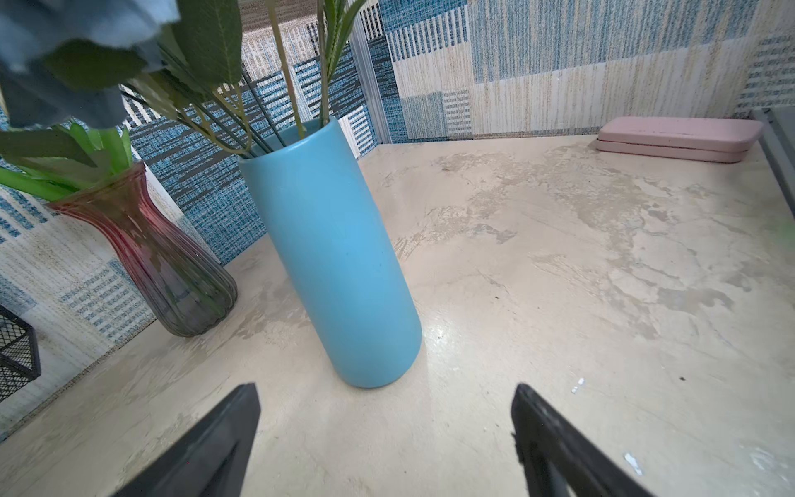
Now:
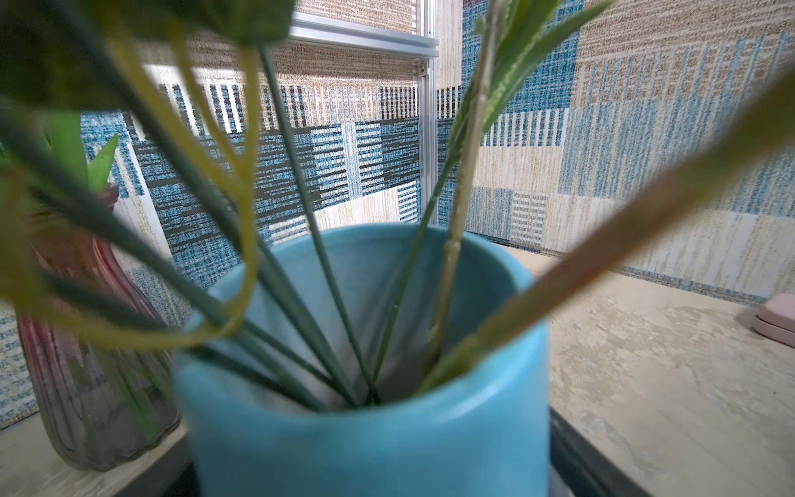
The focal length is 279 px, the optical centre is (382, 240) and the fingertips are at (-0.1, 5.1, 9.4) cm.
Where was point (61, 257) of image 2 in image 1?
[129, 211]
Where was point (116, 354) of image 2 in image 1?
[186, 271]
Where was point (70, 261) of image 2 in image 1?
[135, 213]
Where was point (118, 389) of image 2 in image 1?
[196, 293]
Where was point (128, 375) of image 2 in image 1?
[200, 285]
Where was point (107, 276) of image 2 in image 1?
[158, 220]
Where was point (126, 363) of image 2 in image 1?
[193, 275]
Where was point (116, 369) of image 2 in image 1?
[189, 279]
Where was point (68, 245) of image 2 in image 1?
[131, 202]
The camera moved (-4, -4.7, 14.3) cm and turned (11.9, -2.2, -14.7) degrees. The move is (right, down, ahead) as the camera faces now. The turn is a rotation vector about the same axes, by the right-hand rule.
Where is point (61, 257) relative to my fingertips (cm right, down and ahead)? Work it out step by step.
Match in image 1: (129, 211)
Lens distortion: small
Corrected for the turn = (129, 211) rotated by (-11.9, 2.2, 14.7) degrees = (161, 210)
Shift in x = 161 - 61 = 100 px
Pixels from centre = 161 - 382 = -221 px
Depth = (focal length · move right - pixels from centre · move ahead) / shift = (279 · (-4) - (-221) · 14.3) / 100 = (-1116 - (-3160.3)) / 100 = 2044.3 / 100 = 20.4 cm
Right of the camera = (x - centre x) · depth / focal length = (61 - 382) · 20.4 / 279 = -23.5 cm
Down from the camera = (y - centre y) · depth / focal length = (257 - 240) · 20.4 / 279 = 1.2 cm
From the fingertips = (right, down, depth) - fingertips = (-23.5, 1.2, 20.4) - (-0.1, 5.1, 9.4) = (-23.4, -3.9, 11.0) cm
Between the fingers? no
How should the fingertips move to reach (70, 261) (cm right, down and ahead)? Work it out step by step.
Match in image 1: (135, 213)
Lens distortion: small
Corrected for the turn = (135, 213) rotated by (-11.9, 2.2, 14.7) degrees = (165, 213)
Shift in x = 165 - 70 = 95 px
Pixels from centre = 165 - 382 = -217 px
Depth = (focal length · move right - pixels from centre · move ahead) / shift = (279 · (-4) - (-217) · 14.3) / 95 = (-1116 - (-3103.1)) / 95 = 1987.1 / 95 = 20.9 cm
Right of the camera = (x - centre x) · depth / focal length = (70 - 382) · 20.9 / 279 = -23.4 cm
Down from the camera = (y - centre y) · depth / focal length = (261 - 240) · 20.9 / 279 = 1.6 cm
From the fingertips = (right, down, depth) - fingertips = (-23.4, 1.6, 20.9) - (-0.1, 5.1, 9.4) = (-23.3, -3.5, 11.5) cm
Between the fingers? no
